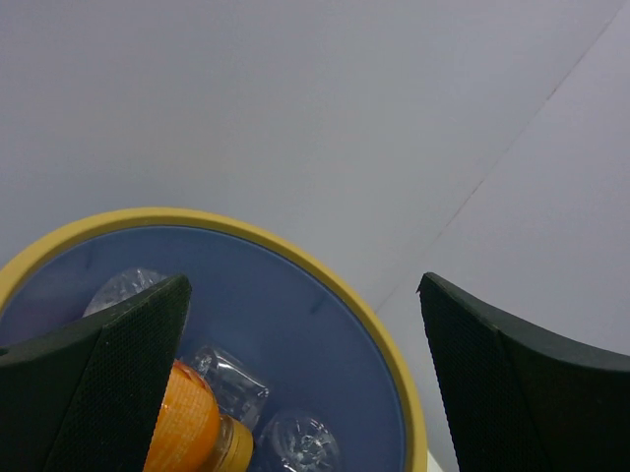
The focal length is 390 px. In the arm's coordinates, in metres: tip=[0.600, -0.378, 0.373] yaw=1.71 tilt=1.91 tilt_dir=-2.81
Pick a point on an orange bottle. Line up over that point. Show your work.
Orange bottle: pixel (193, 440)
Going straight down, the gripper lands at: (202, 454)
Error right in the image ≈ -0.008 m
Error up in the image ≈ 0.003 m
Image right, in the arm's axes = (cos(yaw), sin(yaw)) = (cos(1.71), sin(1.71)) = (-0.139, 0.990)
Image up, in the arm's axes = (-sin(yaw), cos(yaw)) = (-0.990, -0.139)
Move = error right * image right + error up * image up = -0.008 * (-0.139, 0.990) + 0.003 * (-0.990, -0.139) = (-0.002, -0.008) m
Target = tip + move = (0.600, -0.378) + (-0.002, -0.008) = (0.598, -0.386) m
Distance to move = sqrt((-0.002)^2 + (-0.008)^2) = 0.008 m
Lined up to begin with (within 0.02 m)? 0.008 < 0.02, so yes
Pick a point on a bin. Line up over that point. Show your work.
Bin: pixel (268, 304)
Going straight down, the gripper lands at: (202, 454)
Error right in the image ≈ 0.021 m
Error up in the image ≈ 0.149 m
Image right, in the arm's axes = (cos(yaw), sin(yaw)) = (cos(1.71), sin(1.71)) = (-0.139, 0.990)
Image up, in the arm's axes = (-sin(yaw), cos(yaw)) = (-0.990, -0.139)
Move = error right * image right + error up * image up = 0.021 * (-0.139, 0.990) + 0.149 * (-0.990, -0.139) = (-0.150, 0.000) m
Target = tip + move = (0.600, -0.378) + (-0.150, 0.000) = (0.450, -0.378) m
Distance to move = sqrt((-0.150)^2 + 0.000^2) = 0.150 m
Lined up to begin with (within 0.02 m)? 0.150 >= 0.02, so no
